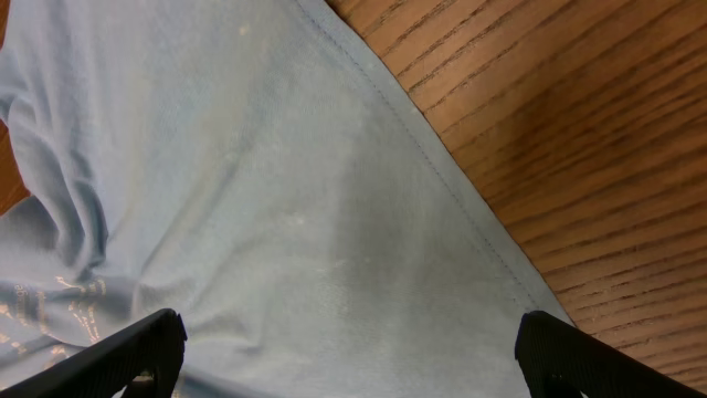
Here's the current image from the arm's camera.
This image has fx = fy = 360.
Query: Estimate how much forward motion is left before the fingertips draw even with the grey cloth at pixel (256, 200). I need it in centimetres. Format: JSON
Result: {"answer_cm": 10.4}
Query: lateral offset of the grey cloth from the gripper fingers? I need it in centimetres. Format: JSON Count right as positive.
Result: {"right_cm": -5.1}
